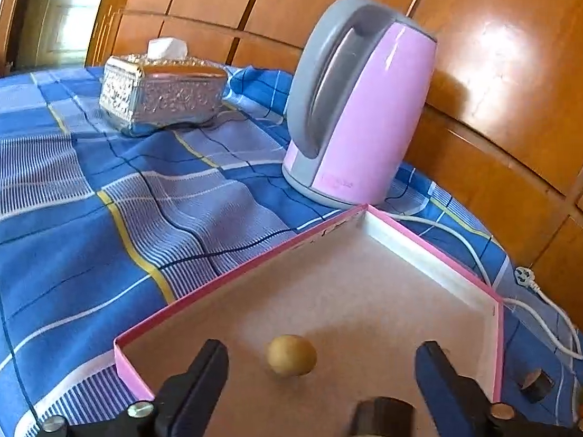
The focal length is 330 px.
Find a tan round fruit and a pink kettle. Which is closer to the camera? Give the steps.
Tan round fruit: pixel (292, 355), depth ≈ 16.5 cm
Pink kettle: pixel (359, 88), depth ≈ 30.4 cm
Depths: 16.5 < 30.4
Closer: tan round fruit
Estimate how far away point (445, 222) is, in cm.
50.2
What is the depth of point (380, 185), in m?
0.385
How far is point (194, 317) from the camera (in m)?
0.167
